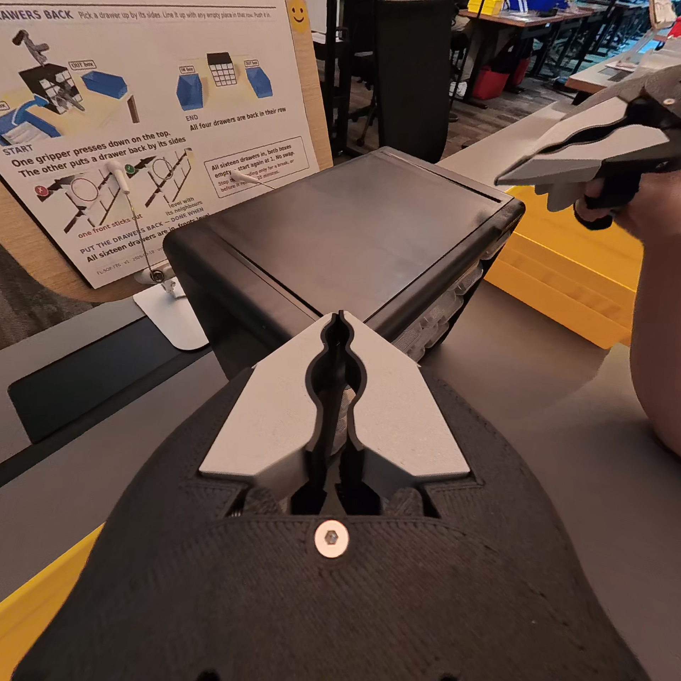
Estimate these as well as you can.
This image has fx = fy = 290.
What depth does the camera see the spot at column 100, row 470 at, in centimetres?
29.5 centimetres
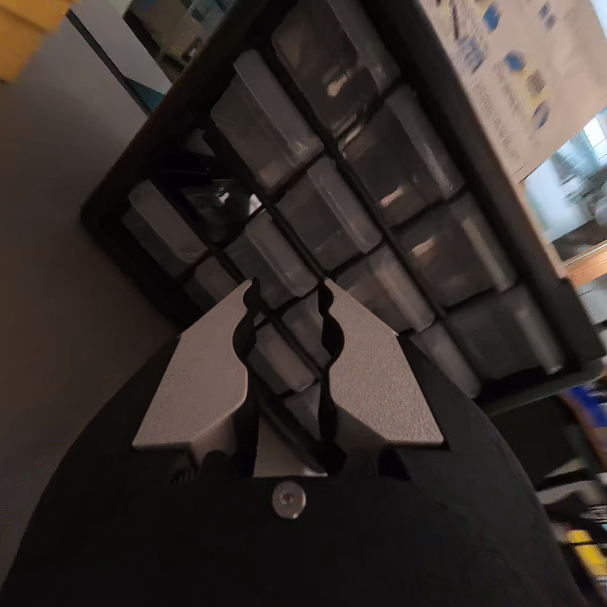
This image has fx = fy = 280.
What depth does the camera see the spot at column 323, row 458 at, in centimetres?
22.7 centimetres
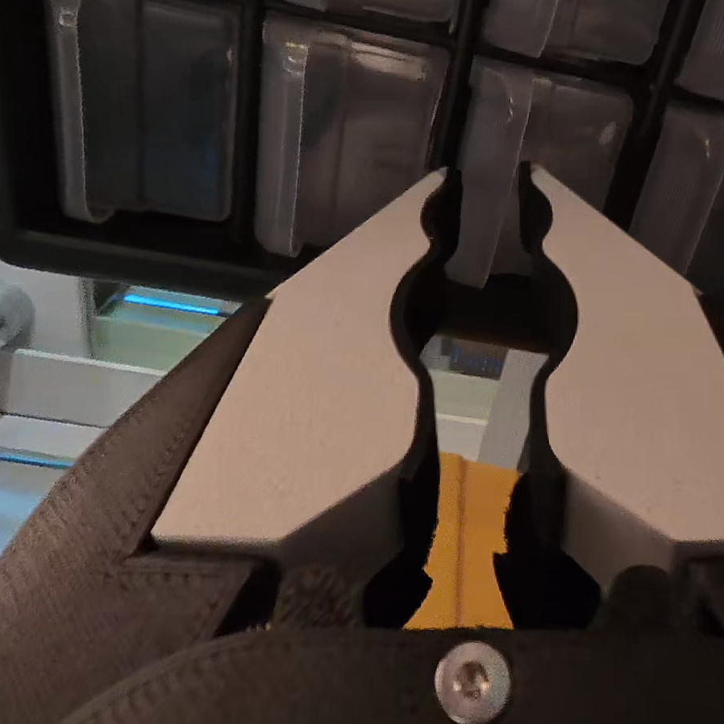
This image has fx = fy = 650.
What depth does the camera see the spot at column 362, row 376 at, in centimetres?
8.6 centimetres
